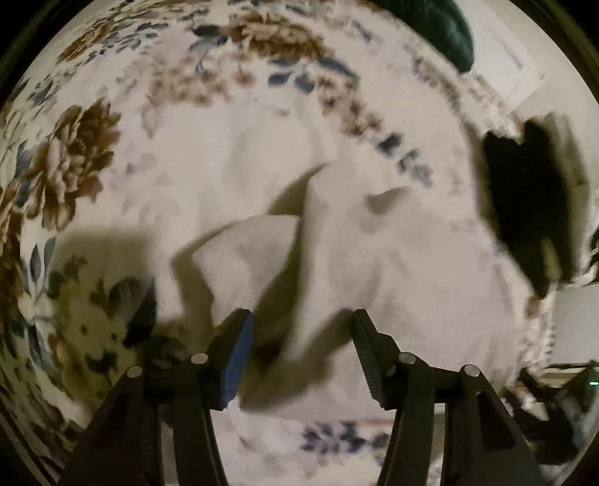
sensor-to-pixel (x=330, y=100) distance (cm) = 21.2
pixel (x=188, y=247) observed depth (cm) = 14.8
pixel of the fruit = Not visible
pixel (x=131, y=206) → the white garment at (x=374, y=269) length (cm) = 18.1
